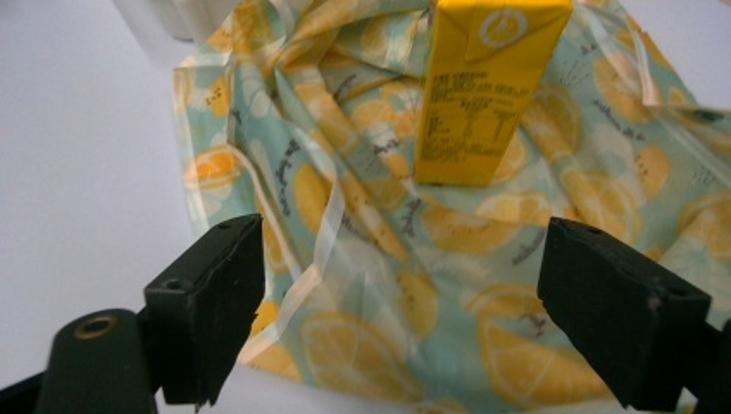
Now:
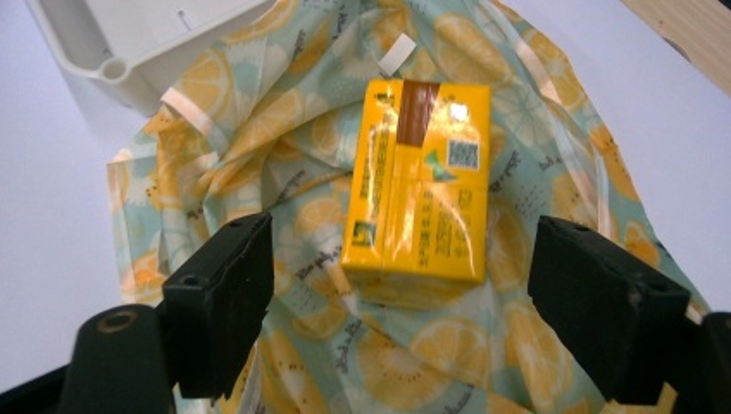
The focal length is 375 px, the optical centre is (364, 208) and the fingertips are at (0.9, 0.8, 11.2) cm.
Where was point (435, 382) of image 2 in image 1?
[506, 228]
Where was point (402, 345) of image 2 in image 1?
[466, 212]
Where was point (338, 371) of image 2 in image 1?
[405, 236]
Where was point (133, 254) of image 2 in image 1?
[195, 149]
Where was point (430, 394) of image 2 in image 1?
[503, 238]
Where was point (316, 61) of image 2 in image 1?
out of view
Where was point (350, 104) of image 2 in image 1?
[396, 12]
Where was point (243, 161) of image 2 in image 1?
[307, 46]
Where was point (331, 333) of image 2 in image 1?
[393, 206]
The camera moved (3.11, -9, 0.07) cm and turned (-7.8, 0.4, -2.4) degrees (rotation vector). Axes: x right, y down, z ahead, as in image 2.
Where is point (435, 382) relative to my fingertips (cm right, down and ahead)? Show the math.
Match in image 1: (506, 228)
Lens distortion: small
With the camera's turn undone = (506, 228) rotated by (7.8, -0.4, 2.4) degrees = (503, 183)
Shift in y = 183 - 382 = -199 px
Pixels from centre = 183 - 208 = -25 px
Depth = (focal length × move down - pixels from centre × move ahead) / shift = (375 × (-9) - (-25) × 0.07) / (-199) = (-3375 - (-1.75)) / (-199) = -3373.25 / (-199) = 17.0 cm
Right of the camera = (x - centre x) × depth / focal length = (435 - 364) × 17.0 / 375 = 3.2 cm
Down from the camera = (y - centre y) × depth / focal length = (382 - 208) × 17.0 / 375 = 7.9 cm
Offset = (right, down, depth) - fingertips = (3.2, 7.9, 17.0) - (0.9, 0.8, 11.2) = (2.3, 7.1, 5.8) cm
Between the fingers? no
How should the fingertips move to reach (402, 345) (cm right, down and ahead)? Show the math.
Match in image 1: (466, 212)
Lens distortion: small
With the camera's turn undone = (466, 212) rotated by (7.8, -0.4, 2.4) degrees = (465, 165)
Shift in y = 165 - 345 = -180 px
Pixels from centre = 165 - 208 = -43 px
Depth = (focal length × move down - pixels from centre × move ahead) / shift = (375 × (-9) - (-43) × 0.07) / (-180) = (-3375 - (-3.01)) / (-180) = -3371.99 / (-180) = 18.7 cm
Right of the camera = (x - centre x) × depth / focal length = (402 - 364) × 18.7 / 375 = 1.9 cm
Down from the camera = (y - centre y) × depth / focal length = (345 - 208) × 18.7 / 375 = 6.8 cm
Offset = (right, down, depth) - fingertips = (1.9, 6.8, 18.7) - (0.9, 0.8, 11.2) = (1.0, 6.0, 7.5) cm
Between the fingers? no
